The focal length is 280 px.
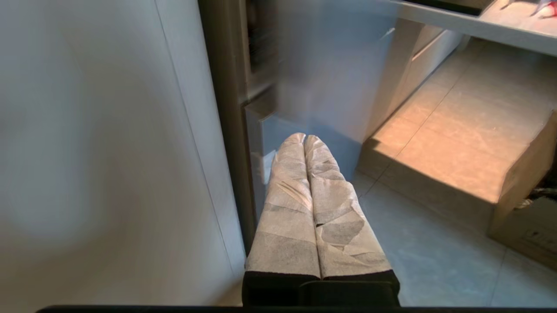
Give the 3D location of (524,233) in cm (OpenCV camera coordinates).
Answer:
(99.9, 30.3, 112.7)

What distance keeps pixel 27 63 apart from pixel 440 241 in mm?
1441

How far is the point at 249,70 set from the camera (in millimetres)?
536

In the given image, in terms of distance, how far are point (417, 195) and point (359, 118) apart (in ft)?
2.133

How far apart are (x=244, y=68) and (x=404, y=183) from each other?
123.3cm

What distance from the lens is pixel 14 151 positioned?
0.337 m

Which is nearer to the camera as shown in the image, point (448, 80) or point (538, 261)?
point (538, 261)

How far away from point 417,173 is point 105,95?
1515 millimetres

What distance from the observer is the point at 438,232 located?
1.275 m

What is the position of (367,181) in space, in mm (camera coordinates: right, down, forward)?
(480, 124, 1478)

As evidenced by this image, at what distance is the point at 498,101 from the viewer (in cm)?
198.0

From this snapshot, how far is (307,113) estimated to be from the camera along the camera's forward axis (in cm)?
69.1

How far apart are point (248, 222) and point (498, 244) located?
44.33 inches

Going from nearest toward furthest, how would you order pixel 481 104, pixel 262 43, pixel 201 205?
pixel 262 43, pixel 201 205, pixel 481 104

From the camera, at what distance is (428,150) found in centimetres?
164.3

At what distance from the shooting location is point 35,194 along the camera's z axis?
1.244 ft

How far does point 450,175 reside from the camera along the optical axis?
151.2 centimetres

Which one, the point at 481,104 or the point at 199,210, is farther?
the point at 481,104

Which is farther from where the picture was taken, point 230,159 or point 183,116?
point 230,159

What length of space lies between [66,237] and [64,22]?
315 mm

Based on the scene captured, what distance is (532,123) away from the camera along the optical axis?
1.834 m

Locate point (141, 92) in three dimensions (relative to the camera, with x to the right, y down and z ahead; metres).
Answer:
(-0.194, -0.095, 0.418)

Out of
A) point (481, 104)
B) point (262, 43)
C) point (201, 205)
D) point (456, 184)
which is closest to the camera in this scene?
point (262, 43)
